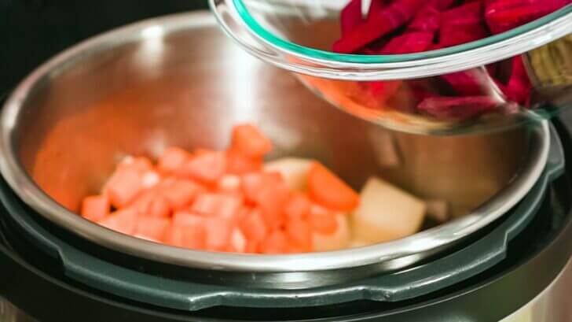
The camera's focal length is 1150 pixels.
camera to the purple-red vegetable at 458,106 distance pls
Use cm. 42.1
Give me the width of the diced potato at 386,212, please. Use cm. 2.8
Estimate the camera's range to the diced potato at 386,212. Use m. 0.535
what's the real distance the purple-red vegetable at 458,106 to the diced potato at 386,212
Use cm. 12.3
